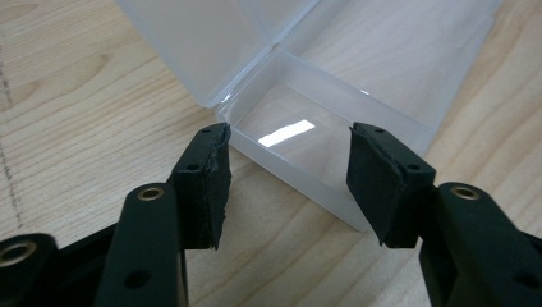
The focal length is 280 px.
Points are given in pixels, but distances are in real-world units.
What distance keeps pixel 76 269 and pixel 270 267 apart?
59 millimetres

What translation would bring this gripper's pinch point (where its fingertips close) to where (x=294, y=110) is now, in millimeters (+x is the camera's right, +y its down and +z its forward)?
(1, -22, 17)

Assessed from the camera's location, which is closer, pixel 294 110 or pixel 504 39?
pixel 294 110

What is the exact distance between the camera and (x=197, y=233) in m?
0.08

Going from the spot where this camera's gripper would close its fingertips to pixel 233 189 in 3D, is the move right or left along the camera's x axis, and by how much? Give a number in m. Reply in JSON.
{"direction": "left", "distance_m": 0.025}

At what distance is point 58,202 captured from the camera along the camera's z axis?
10.7 cm

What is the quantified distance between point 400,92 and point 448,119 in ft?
0.08

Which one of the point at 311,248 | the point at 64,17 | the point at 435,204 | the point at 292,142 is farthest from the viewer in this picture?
the point at 64,17

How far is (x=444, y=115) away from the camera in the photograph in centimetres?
13.0

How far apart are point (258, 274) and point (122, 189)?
0.206ft

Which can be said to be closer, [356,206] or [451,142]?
[356,206]

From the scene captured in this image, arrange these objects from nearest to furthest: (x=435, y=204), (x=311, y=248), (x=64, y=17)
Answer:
(x=435, y=204) < (x=311, y=248) < (x=64, y=17)

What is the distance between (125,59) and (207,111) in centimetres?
5.5

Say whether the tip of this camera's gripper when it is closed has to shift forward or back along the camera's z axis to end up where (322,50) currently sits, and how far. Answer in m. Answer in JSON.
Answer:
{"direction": "forward", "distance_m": 0.037}

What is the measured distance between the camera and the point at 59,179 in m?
0.11

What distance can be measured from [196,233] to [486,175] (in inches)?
4.78

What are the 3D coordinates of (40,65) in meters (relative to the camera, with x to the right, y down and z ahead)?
(-0.115, -0.044, 0.137)

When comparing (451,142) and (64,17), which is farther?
(64,17)

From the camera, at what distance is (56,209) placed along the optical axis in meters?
0.10

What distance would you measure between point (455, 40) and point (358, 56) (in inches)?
2.38

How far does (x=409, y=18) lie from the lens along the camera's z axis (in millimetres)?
163

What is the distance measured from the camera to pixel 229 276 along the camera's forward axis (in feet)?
0.32

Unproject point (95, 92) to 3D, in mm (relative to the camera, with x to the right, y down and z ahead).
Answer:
(-83, -29, 130)

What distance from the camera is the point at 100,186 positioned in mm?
110

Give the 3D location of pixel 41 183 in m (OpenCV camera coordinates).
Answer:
(-0.092, 0.012, 0.110)

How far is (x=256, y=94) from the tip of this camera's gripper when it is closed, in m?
0.03

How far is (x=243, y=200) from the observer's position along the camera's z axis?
0.357 feet
